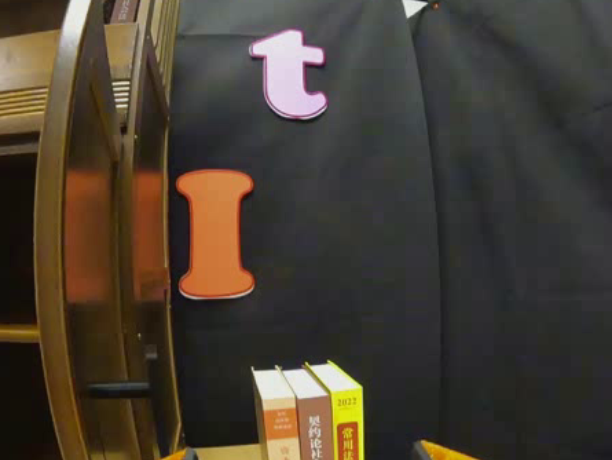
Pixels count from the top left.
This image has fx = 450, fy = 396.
The depth gap between the spot at (301, 420) and the farther spot at (235, 48) is 58.8 centimeters.
Measured from the camera, the spot at (532, 203) is 86.6 centimeters away.
The direct distance between the spot at (198, 103) and the spot at (365, 373) works out to 86.5 centimeters.
The distance from the camera to the spot at (2, 357) is 72.9 centimeters.
The vector from the spot at (532, 203) to the spot at (519, 83) has a length of 32.6 centimeters.
Of the spot at (519, 83) and the spot at (198, 103), the lower depth value goes to the spot at (519, 83).
The photo places the spot at (365, 373) at a depth of 102.9 centimeters.
